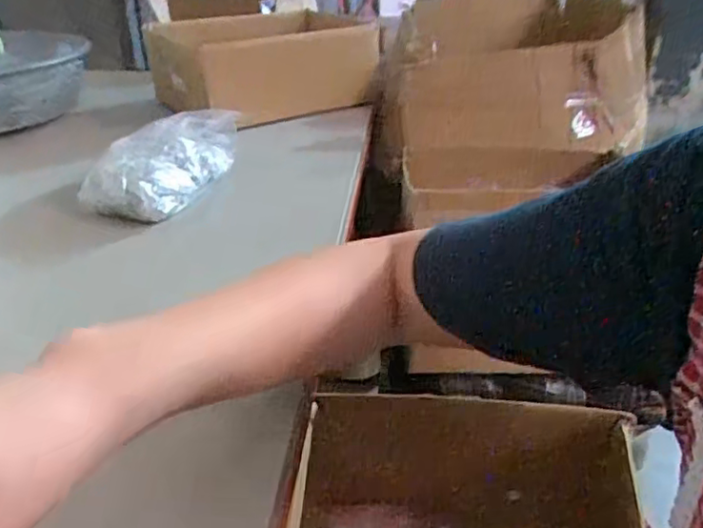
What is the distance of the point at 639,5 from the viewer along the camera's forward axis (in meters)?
0.941

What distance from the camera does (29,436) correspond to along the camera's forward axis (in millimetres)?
234

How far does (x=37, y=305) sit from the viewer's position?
0.591m

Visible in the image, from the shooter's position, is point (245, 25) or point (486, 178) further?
point (245, 25)

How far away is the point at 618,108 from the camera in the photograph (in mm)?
952

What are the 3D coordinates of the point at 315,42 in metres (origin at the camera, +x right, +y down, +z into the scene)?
(-0.054, -0.334, 0.925)

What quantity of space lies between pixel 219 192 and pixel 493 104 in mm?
429

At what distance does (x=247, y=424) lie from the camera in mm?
370

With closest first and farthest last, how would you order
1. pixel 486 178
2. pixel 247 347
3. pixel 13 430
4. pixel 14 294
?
pixel 13 430 → pixel 247 347 → pixel 14 294 → pixel 486 178

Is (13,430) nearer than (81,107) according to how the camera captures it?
Yes

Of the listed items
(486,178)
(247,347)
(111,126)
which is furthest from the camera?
(111,126)

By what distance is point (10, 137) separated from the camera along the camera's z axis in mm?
916

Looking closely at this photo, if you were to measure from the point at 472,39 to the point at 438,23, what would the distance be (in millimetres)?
136

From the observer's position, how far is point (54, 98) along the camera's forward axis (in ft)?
2.950

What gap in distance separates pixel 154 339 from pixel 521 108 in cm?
76.2

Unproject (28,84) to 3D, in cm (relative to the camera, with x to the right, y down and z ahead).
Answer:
(-45.2, -25.1, 85.8)

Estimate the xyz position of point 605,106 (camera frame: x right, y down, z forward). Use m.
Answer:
(0.386, -0.240, 0.934)

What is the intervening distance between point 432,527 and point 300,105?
77.1cm

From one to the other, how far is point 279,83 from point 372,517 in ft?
2.321

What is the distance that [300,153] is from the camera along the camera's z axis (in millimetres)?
819

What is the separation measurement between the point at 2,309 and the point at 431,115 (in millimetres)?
591

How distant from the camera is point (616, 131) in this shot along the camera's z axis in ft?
3.142

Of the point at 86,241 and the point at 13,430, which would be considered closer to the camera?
the point at 13,430
